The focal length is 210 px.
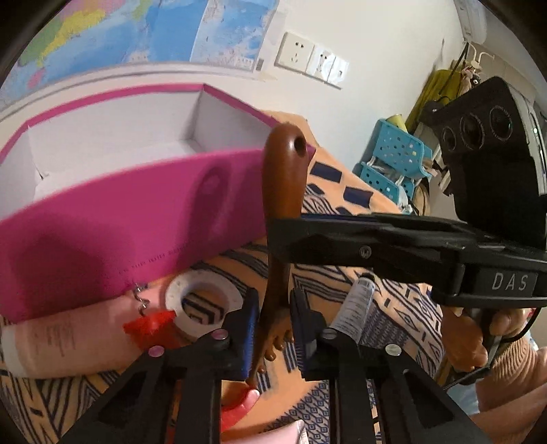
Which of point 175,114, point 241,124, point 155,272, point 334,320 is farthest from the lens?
point 175,114

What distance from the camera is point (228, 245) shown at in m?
0.185

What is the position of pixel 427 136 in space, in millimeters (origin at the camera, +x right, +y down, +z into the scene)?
(817, -556, 802)

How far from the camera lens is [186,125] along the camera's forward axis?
11.16 inches

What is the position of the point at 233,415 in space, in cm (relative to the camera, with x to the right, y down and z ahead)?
(-2.5, 10.5, 9.2)

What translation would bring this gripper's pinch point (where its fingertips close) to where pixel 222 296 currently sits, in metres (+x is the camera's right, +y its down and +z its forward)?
(-0.041, 0.010, 0.028)

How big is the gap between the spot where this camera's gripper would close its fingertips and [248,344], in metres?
0.057

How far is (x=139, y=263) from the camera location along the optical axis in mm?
122

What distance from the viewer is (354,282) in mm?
204

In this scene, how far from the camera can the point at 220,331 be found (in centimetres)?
7.8

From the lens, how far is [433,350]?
16.9 centimetres

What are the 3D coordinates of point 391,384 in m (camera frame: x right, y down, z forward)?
(0.039, 0.047, 0.049)

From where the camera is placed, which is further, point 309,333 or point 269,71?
point 269,71

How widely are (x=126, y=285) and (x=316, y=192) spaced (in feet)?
0.930

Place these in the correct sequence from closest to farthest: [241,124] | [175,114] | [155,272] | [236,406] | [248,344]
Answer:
1. [248,344]
2. [236,406]
3. [155,272]
4. [241,124]
5. [175,114]

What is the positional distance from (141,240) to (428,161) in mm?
1083

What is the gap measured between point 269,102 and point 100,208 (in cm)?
43.2

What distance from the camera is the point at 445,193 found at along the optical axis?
2.832ft

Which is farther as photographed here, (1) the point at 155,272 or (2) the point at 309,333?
(1) the point at 155,272

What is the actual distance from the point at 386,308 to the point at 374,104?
728mm

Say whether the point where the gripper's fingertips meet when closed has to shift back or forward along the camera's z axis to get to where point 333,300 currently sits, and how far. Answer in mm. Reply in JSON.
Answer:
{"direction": "forward", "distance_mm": 59}

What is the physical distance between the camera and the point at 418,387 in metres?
0.045

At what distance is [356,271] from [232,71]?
39.0 cm

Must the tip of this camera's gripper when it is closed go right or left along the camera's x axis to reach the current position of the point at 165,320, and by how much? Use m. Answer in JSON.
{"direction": "left", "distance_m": 0.061}

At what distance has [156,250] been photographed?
126 millimetres

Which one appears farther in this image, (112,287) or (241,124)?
(241,124)

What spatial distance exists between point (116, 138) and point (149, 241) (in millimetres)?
235
